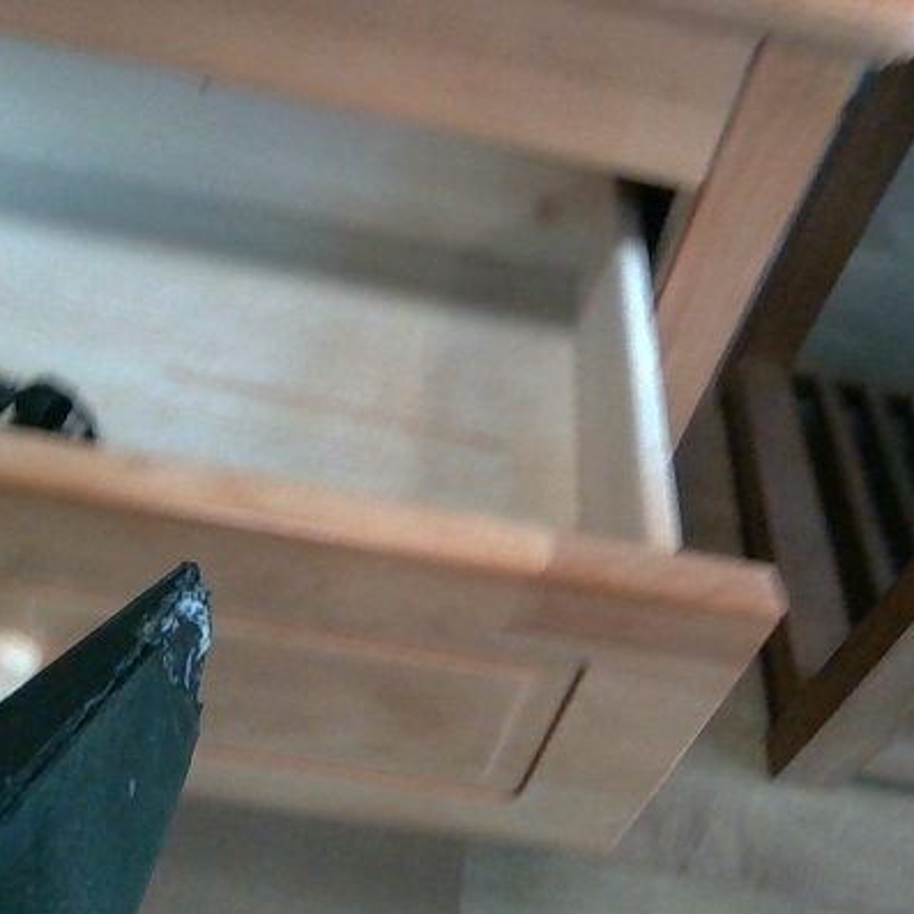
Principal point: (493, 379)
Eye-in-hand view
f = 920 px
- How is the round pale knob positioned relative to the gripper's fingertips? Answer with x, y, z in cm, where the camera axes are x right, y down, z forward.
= (-13.1, 4.7, 12.8)
